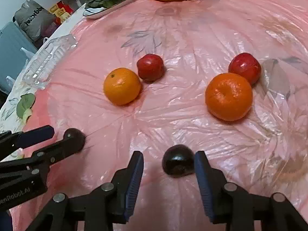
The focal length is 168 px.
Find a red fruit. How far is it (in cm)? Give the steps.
Pixel: (150, 67)
Edges: (137, 71), (163, 64)
Size in pixels = √((163 − 137)² + (71 − 64)²) = 27 px
True size ≈ 3.2 cm
Depth = focal length × true size / size in pixels = 168 × 3.2 / 27 = 19.9 cm
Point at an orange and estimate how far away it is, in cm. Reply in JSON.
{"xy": [122, 86], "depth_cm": 17.5}
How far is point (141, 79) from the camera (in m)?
0.20
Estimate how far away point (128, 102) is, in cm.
18.6
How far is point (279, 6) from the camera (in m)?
0.21
